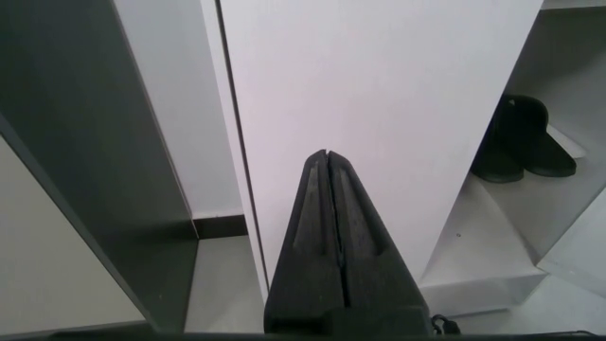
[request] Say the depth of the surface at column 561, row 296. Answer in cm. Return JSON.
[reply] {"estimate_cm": 51.9}
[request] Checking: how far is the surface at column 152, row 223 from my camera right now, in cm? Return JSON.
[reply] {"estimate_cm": 46.9}
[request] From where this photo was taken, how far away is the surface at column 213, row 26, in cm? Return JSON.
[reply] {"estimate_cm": 19.4}
